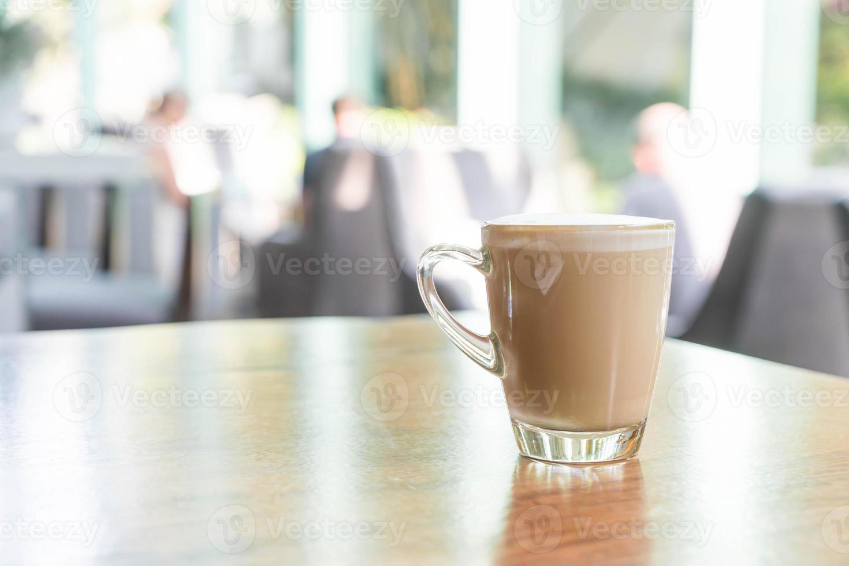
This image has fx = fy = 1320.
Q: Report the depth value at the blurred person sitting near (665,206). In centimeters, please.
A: 430.3 centimeters.
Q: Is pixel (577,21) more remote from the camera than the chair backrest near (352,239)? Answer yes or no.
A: Yes.
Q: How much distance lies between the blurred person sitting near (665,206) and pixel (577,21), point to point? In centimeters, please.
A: 261.8 centimeters.
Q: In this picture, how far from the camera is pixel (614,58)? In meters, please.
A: 6.388 meters.
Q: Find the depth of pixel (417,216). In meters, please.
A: 4.353 meters.
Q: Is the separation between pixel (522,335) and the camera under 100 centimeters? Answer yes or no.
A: No.
